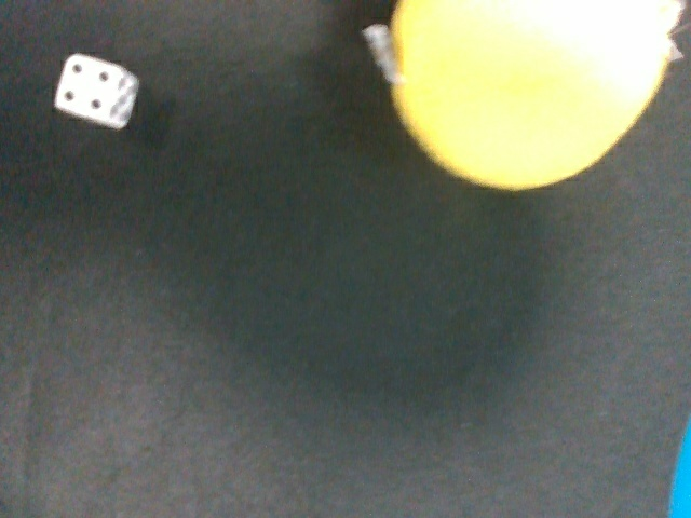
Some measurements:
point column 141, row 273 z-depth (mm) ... 207
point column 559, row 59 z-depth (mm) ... 147
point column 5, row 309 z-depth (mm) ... 209
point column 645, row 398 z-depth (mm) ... 204
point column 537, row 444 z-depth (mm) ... 204
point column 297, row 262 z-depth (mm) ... 206
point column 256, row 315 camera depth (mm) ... 206
